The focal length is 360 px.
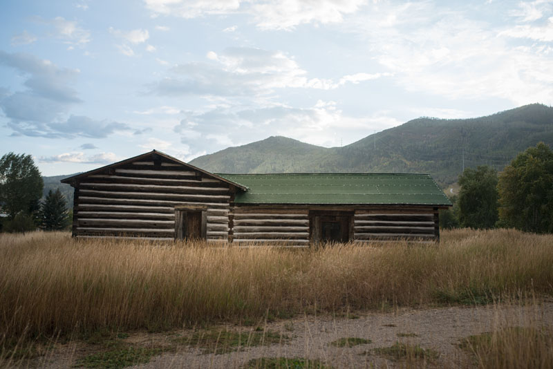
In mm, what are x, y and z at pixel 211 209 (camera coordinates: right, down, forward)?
(-2914, 1095, 15906)

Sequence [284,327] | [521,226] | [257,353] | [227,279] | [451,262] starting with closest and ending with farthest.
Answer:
[257,353], [284,327], [227,279], [451,262], [521,226]

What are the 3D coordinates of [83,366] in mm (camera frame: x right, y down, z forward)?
(-2398, 2269, 4441)

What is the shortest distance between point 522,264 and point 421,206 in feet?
22.5

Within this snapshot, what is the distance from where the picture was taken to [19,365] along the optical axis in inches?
154

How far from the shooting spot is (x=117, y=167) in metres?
15.8

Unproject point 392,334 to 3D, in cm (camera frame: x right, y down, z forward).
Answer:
(180, 233, 552)

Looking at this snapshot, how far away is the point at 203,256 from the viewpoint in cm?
945

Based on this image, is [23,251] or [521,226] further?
[521,226]

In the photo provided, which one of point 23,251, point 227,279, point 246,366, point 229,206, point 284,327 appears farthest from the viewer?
point 229,206

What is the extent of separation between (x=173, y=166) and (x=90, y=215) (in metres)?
4.26

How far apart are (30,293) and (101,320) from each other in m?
1.22

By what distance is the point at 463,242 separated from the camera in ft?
50.0

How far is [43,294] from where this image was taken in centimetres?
595

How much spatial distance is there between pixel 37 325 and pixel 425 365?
5.58 meters

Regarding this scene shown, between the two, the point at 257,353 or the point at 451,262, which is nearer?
the point at 257,353

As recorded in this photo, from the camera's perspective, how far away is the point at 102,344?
524 cm

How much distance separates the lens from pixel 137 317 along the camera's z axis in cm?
605

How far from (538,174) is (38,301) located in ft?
114

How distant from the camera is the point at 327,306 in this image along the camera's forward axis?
7422 mm

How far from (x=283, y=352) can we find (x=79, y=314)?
3512 mm

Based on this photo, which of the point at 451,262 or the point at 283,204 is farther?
the point at 283,204

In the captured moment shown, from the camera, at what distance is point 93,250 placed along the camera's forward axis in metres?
9.98
